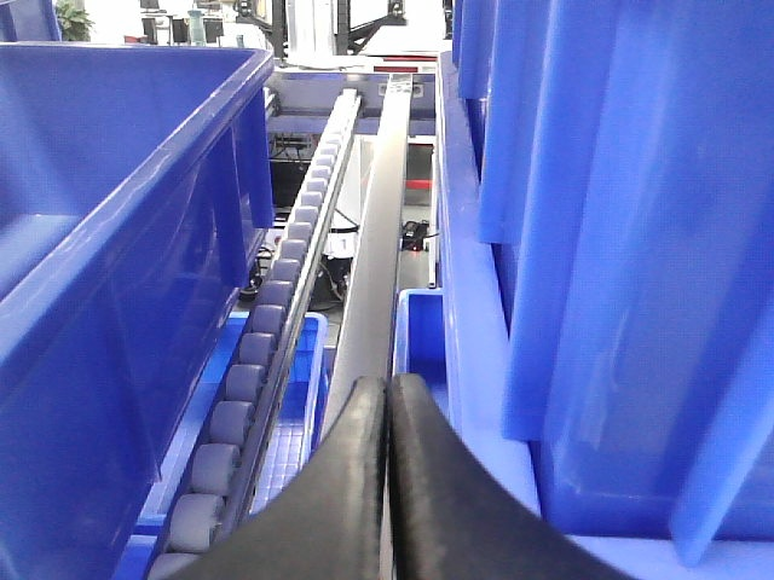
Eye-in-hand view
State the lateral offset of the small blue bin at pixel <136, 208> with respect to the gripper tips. Around 0.113 meters to the left.
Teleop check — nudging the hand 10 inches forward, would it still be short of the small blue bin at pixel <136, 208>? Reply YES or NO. NO
